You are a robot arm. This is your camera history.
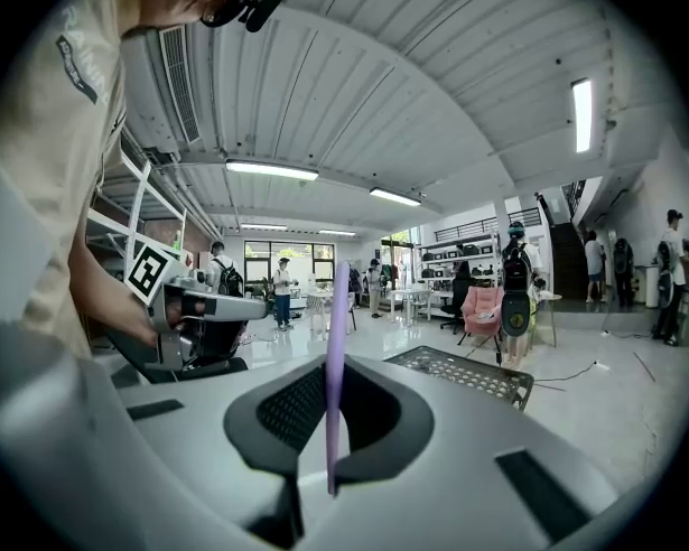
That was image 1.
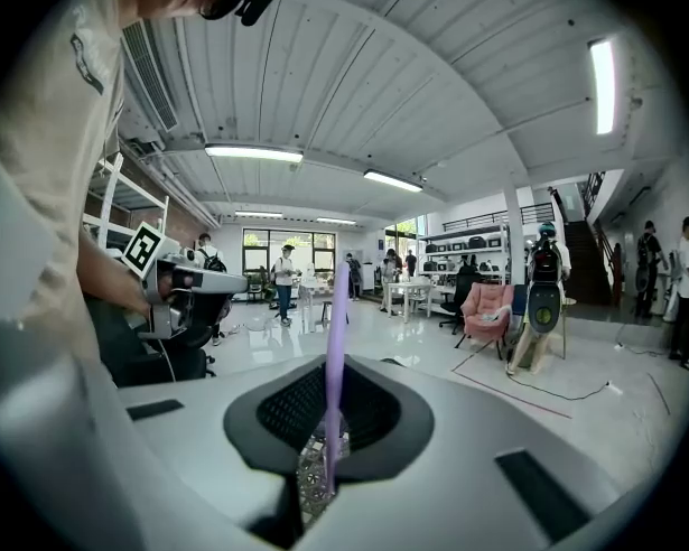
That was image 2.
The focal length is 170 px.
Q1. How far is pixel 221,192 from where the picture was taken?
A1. 3.12 m

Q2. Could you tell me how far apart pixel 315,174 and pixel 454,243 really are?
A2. 3.12 m

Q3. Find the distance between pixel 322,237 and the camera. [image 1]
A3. 5.76 m

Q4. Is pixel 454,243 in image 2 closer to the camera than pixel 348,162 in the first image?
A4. no

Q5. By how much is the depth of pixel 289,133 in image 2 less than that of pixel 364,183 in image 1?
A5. 1.03 m

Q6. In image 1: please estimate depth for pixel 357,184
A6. 2.76 m

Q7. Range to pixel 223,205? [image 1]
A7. 3.30 m

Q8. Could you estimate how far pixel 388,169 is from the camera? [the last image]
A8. 2.69 m

